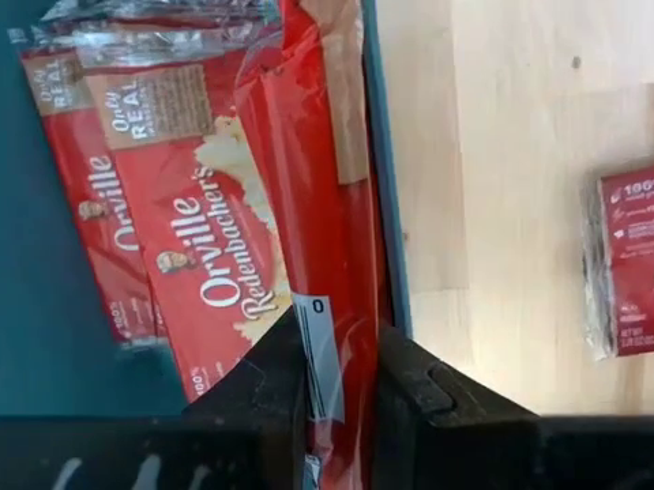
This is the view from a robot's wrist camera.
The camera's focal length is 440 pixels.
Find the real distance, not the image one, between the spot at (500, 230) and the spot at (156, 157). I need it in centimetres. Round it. Somewhere around 18 cm.
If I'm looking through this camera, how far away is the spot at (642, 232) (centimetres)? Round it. Depth: 23 cm.
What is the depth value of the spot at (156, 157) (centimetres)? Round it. The spot at (156, 157) sits about 17 cm away.
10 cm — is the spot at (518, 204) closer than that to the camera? no
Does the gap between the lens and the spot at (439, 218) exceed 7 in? yes
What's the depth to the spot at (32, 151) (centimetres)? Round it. I'd say 19 cm.
